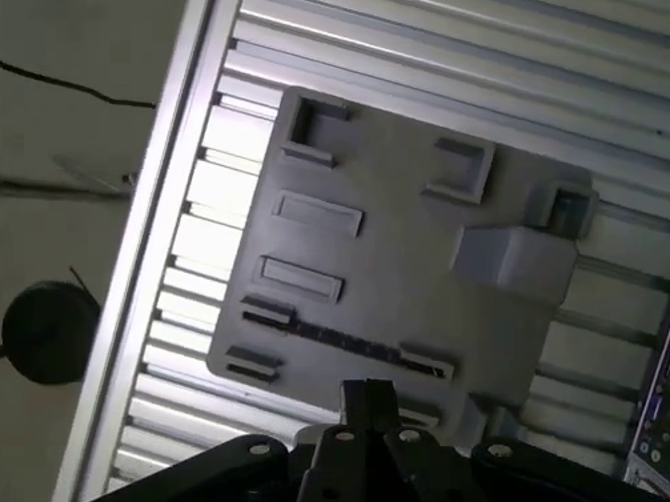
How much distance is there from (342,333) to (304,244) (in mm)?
66

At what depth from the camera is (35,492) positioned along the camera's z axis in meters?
1.216

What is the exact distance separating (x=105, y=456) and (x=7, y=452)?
108.0 centimetres

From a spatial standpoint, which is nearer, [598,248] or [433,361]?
[433,361]

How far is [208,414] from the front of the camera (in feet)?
1.227

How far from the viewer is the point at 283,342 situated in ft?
1.185

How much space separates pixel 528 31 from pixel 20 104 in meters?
1.195

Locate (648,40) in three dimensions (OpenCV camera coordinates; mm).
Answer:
(211, -142, 353)

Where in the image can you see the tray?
[402, 221]

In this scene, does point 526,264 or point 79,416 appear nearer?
point 526,264

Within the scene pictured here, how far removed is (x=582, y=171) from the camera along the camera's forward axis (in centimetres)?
35.6

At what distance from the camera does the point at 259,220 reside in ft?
1.171

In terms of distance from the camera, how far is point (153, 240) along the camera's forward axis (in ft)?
1.214

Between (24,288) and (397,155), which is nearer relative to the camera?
(397,155)

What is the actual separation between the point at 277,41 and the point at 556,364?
0.967ft

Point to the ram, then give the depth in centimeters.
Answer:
[342,337], 35.9 centimeters

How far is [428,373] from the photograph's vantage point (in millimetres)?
342

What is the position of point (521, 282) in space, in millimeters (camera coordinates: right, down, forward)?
(78, 13, 221)

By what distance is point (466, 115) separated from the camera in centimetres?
35.9
